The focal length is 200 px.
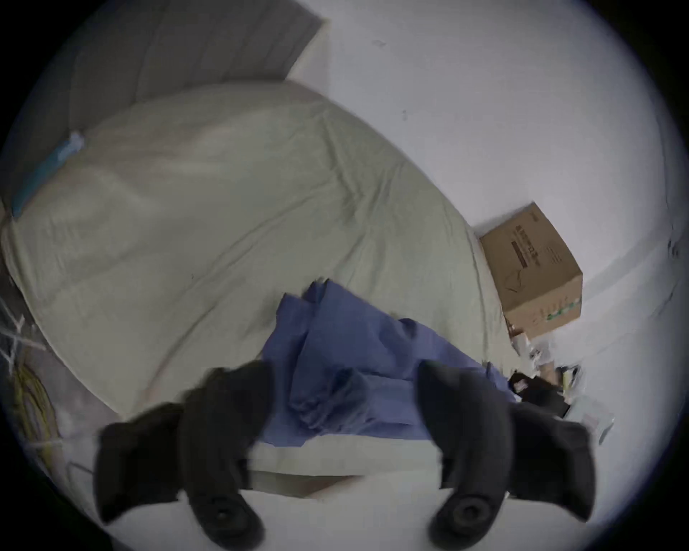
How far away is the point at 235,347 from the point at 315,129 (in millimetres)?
527

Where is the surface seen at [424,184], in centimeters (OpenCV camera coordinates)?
(35.4, -40.8, 80.9)

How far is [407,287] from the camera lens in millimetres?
337

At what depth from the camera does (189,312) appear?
0.132 meters

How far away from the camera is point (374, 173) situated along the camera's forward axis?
0.497 metres

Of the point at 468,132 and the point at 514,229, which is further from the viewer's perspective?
the point at 514,229

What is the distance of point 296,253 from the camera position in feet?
0.752

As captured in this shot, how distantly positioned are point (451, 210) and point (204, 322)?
1125 millimetres

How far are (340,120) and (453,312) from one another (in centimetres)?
73.3

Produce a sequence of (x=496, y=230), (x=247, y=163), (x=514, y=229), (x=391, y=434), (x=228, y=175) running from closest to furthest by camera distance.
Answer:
1. (x=391, y=434)
2. (x=228, y=175)
3. (x=247, y=163)
4. (x=514, y=229)
5. (x=496, y=230)

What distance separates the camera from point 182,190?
16.8 centimetres

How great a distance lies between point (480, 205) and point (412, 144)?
0.572m

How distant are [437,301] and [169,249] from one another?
43.2 cm

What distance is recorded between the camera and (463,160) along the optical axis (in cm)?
86.2

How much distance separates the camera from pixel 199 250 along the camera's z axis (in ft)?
0.523

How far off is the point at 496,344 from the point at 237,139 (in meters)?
0.886

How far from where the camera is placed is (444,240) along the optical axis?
59.9cm

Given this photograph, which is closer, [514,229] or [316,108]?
[316,108]

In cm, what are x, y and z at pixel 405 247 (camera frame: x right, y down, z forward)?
(12.1, -5.9, 39.6)

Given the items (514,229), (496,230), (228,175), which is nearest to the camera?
(228,175)

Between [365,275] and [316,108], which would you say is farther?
[316,108]

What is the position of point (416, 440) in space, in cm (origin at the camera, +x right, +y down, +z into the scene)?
(9.6, 21.9, 20.4)

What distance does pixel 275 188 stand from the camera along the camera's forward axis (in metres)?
0.255
